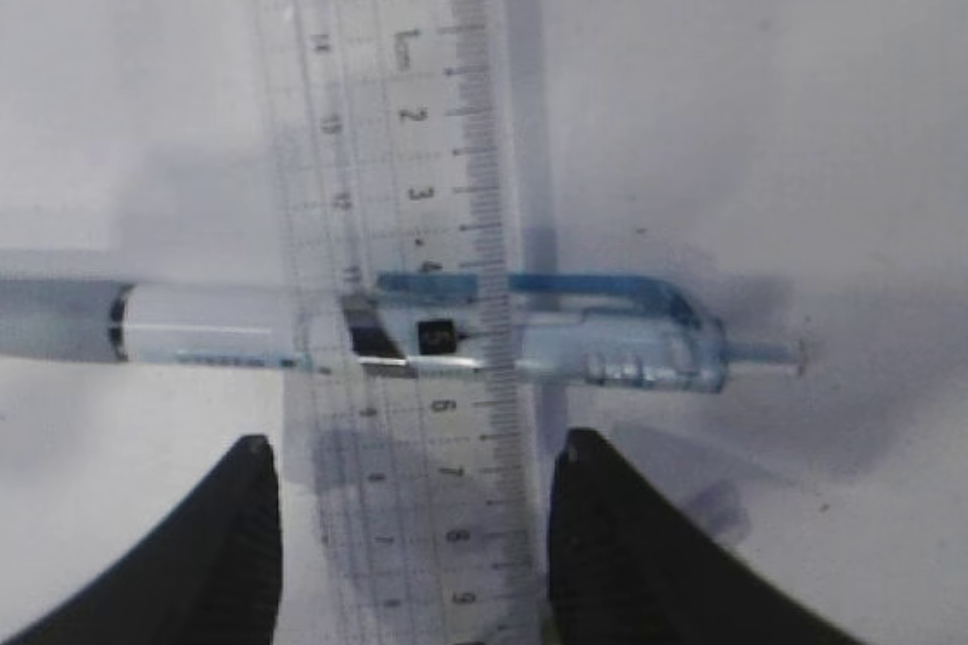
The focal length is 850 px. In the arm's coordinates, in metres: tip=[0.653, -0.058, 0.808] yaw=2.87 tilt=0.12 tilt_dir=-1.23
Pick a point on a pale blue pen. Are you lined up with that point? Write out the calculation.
Pale blue pen: at (635, 332)
Where the gripper would land: (410, 449)
Offset right in the picture ≈ 0.031 m
Offset up in the picture ≈ 0.018 m
Picture right, in the arm's axes = (cos(yaw), sin(yaw)) = (cos(2.87), sin(2.87)) = (-0.963, 0.268)
Picture up, in the arm's axes = (-sin(yaw), cos(yaw)) = (-0.268, -0.963)
Move = offset right · picture right + offset up · picture up = 0.031 · (-0.963, 0.268) + 0.018 · (-0.268, -0.963) = (-0.035, -0.009) m
Goal = tip + move = (0.653, -0.058) + (-0.035, -0.009) = (0.618, -0.067) m
Length of the move = √((-0.035)² + (-0.009)²) = 0.036 m
Lined up (within 0.02 m)? 0.036 ≥ 0.02, so no
